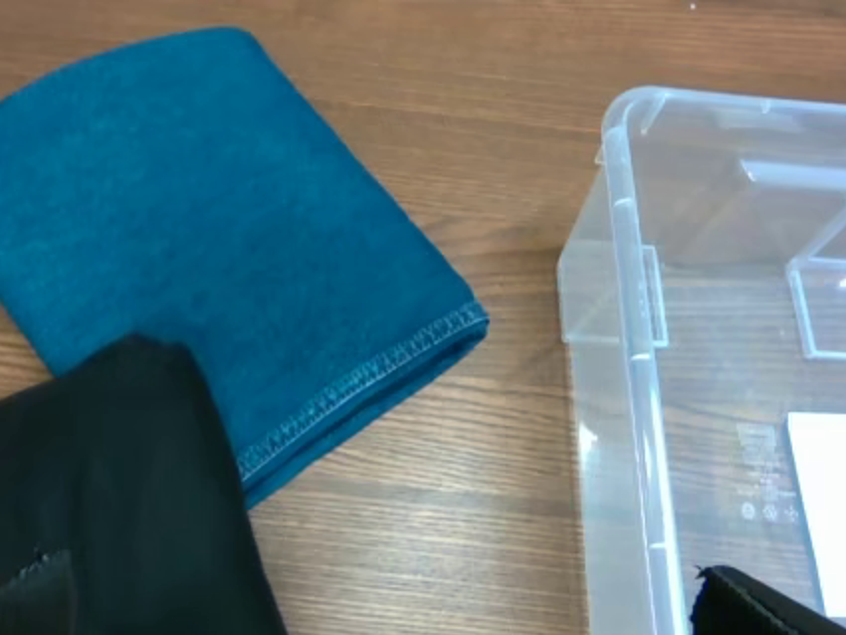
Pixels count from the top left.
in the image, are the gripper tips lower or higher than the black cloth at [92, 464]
Lower.
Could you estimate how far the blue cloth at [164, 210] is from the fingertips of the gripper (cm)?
Roughly 33.8 cm.
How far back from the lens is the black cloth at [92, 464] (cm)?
Roughly 30.5 cm.
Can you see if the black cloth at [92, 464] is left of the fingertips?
Yes.
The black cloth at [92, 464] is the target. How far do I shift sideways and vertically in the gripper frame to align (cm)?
13.6 cm left; 10.7 cm down.
